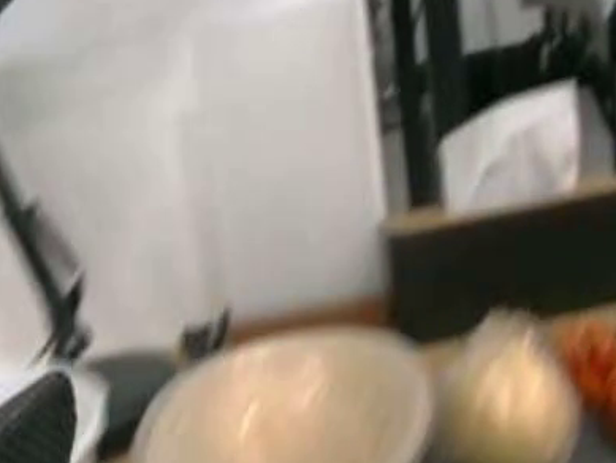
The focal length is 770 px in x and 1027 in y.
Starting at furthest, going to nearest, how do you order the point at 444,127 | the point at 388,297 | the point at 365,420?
the point at 444,127
the point at 388,297
the point at 365,420

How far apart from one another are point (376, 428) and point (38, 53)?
0.494 meters

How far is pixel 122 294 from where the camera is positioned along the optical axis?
78.1 centimetres

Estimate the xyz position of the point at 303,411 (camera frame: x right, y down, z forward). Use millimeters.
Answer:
(-3, 81, 454)

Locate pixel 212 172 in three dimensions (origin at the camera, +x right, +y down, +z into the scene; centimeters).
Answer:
(-8.6, -3.8, 71.2)

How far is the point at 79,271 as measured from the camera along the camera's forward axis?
0.632 m

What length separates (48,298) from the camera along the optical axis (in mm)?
623

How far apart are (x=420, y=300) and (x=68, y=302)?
28.8cm

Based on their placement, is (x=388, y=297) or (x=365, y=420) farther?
(x=388, y=297)

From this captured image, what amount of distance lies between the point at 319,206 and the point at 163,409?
0.320 meters

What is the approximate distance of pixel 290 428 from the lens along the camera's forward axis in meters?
0.450

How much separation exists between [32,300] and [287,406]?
0.425m

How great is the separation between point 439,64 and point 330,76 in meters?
0.220

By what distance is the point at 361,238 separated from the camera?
720 mm

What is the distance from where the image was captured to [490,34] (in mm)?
2689

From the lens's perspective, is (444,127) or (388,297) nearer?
(388,297)

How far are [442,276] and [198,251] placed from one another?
0.253m

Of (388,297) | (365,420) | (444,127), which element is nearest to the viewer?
(365,420)

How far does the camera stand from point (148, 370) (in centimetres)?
66.0

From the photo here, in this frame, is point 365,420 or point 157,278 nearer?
point 365,420

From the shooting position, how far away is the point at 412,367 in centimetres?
40.6

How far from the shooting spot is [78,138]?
2.498ft

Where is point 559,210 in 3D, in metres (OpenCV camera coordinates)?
(0.209, -0.012, 0.638)
